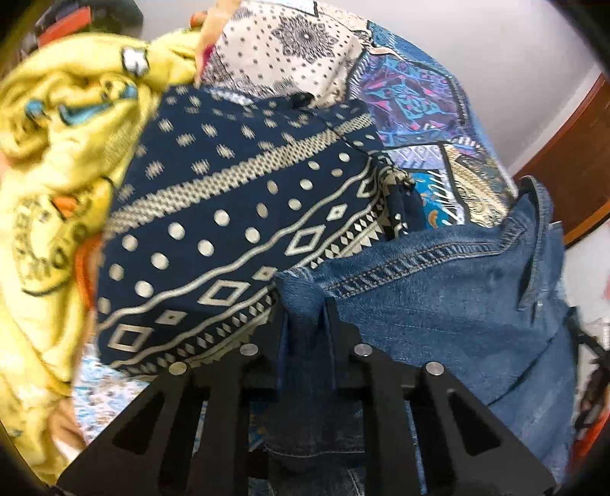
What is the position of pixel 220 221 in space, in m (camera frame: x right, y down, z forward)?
(-0.048, -0.014, 0.125)

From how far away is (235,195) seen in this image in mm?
134

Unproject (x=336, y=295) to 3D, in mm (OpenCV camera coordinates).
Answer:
(16, 26, 121)

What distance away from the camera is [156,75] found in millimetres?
158

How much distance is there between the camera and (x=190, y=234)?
115mm

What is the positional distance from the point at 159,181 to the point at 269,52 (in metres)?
0.255

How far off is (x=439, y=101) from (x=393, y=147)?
189mm

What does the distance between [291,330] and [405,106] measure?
333mm

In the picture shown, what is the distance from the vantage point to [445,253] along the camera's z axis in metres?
0.121

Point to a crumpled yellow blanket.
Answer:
(50, 172)

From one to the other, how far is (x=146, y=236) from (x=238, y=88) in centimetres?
23.7

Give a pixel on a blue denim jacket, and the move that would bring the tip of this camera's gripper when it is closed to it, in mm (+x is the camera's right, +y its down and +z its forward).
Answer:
[458,305], offset (94, 1, -12)

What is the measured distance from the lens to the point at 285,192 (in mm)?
150

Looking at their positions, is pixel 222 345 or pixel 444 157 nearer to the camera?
pixel 222 345

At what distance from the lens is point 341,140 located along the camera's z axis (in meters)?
0.187

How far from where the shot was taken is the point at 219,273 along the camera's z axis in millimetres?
117

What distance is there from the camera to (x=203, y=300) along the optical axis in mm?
109

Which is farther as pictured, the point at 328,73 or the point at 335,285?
the point at 328,73

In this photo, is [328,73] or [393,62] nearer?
[328,73]
